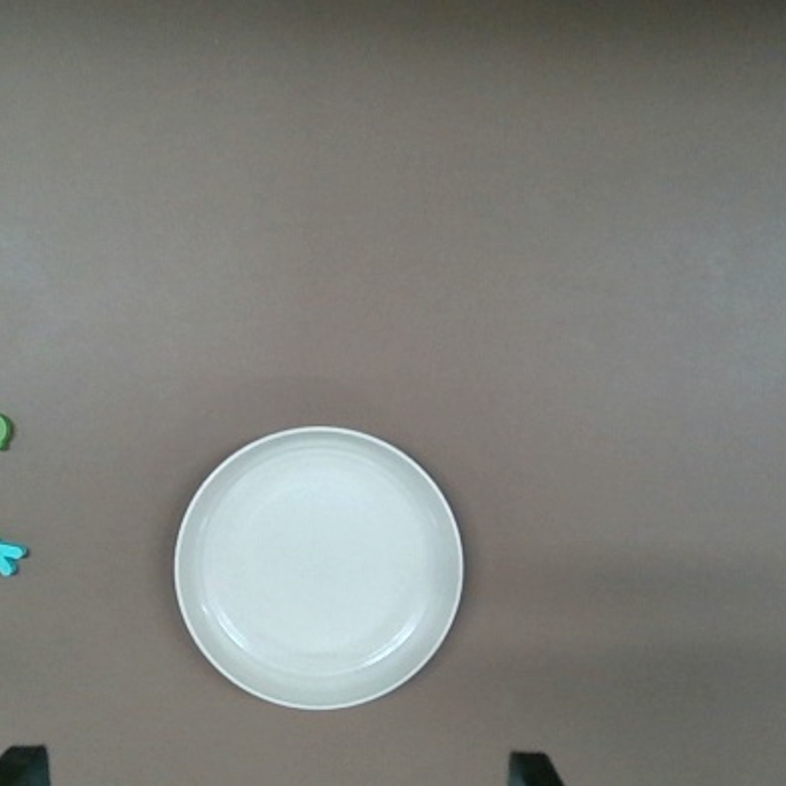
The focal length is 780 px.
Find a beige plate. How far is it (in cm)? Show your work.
Pixel: (316, 569)
Opposite edges: (173, 568), (463, 568)
Apparent size = 463 - 173 = 290 px
Actual size: about 19.9 cm
Depth = focal length * actual size / apparent size = 780 * 19.9 / 290 = 53.5 cm
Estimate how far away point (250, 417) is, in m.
0.547
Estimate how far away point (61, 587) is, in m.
0.563
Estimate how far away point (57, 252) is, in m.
0.534
